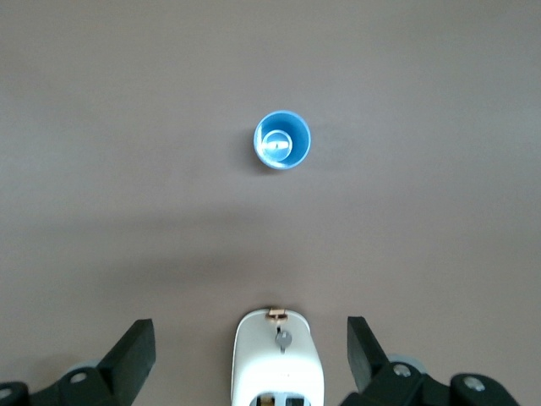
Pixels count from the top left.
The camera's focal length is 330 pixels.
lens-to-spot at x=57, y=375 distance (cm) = 60.3
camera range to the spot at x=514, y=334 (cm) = 64.7
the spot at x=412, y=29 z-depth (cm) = 57.0
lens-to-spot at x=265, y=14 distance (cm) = 55.3
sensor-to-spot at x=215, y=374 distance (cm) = 62.1
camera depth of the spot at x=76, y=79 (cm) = 54.7
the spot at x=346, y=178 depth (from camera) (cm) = 59.3
